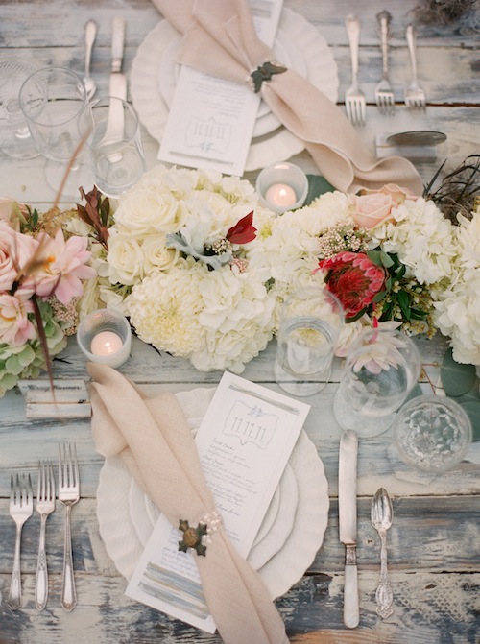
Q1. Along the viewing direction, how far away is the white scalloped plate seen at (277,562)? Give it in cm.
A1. 105.0 cm.

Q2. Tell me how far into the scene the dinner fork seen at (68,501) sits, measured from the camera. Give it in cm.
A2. 108.5 cm.

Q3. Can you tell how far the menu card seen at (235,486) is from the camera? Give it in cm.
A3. 107.6 cm.

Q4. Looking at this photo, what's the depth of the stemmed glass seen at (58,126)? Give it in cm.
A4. 118.1 cm.

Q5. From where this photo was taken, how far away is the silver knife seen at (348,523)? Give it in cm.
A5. 107.1 cm.

